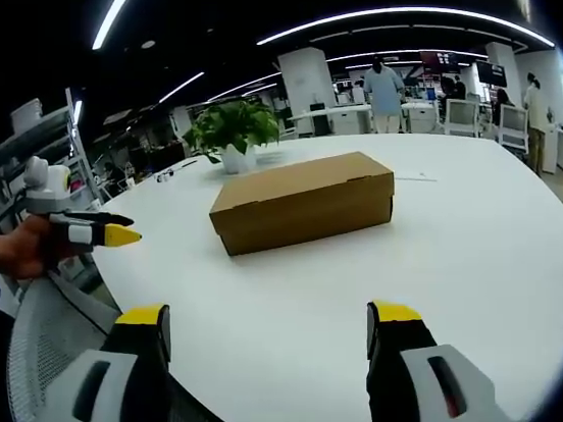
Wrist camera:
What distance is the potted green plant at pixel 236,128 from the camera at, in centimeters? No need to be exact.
72 centimeters

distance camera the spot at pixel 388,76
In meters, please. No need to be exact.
2.00 meters

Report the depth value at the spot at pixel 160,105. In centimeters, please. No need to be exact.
471 centimeters

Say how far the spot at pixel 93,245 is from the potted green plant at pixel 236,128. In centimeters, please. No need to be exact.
64 centimeters

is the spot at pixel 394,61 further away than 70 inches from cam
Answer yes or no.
yes

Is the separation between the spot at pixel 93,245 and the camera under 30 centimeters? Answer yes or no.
yes

